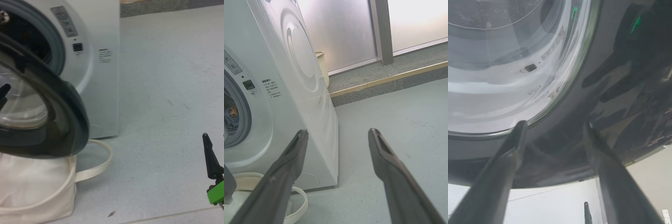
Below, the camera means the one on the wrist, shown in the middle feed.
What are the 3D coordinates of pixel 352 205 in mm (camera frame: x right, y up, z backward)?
(58, -336, -547)

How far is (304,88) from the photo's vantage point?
1.634 feet

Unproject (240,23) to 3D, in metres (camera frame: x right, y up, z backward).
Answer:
(-0.196, 0.181, -0.308)

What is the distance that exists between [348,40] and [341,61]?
0.174 m

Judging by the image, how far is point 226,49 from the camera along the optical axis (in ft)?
1.125

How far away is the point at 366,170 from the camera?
2.117 feet

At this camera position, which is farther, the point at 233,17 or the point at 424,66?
the point at 424,66

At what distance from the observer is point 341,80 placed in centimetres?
124.9

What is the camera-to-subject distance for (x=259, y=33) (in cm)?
31.8

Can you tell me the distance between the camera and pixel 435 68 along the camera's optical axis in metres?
1.012

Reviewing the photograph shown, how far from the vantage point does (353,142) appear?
80.5 cm

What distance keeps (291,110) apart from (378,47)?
104.9 cm

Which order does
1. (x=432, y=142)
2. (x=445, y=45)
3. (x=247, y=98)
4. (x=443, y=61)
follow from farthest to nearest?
(x=445, y=45) > (x=443, y=61) > (x=432, y=142) > (x=247, y=98)

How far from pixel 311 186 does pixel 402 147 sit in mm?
430

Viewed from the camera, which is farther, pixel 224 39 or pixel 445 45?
pixel 445 45

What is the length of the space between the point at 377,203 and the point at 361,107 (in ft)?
2.043

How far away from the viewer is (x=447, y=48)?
1143 mm

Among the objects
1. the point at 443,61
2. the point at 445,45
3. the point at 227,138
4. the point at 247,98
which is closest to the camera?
the point at 247,98

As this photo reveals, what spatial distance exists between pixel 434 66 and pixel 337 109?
0.721 meters

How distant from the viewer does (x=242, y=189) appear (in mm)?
563

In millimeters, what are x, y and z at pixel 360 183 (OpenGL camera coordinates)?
(97, -285, -606)

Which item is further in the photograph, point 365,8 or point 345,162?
point 365,8

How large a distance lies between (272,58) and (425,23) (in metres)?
1.295
